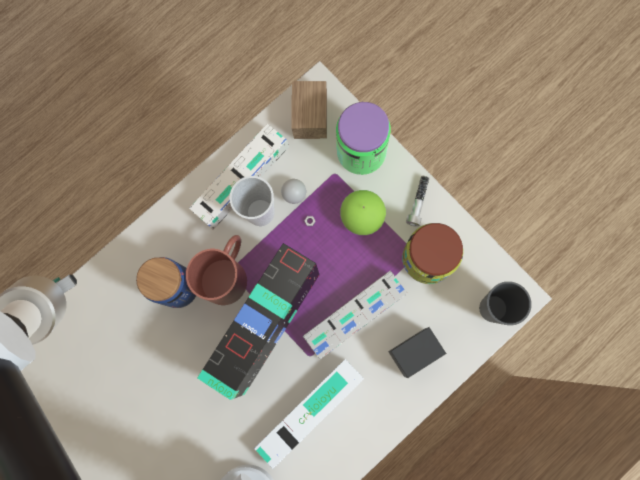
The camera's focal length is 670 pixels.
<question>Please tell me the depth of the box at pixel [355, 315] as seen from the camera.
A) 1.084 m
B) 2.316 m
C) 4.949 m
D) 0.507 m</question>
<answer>A</answer>
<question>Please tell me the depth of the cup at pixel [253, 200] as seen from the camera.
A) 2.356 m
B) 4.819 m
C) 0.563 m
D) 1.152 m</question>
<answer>D</answer>
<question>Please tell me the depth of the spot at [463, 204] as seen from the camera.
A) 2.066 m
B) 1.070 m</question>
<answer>A</answer>
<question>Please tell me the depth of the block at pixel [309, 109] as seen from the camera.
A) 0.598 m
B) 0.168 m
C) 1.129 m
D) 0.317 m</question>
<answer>C</answer>
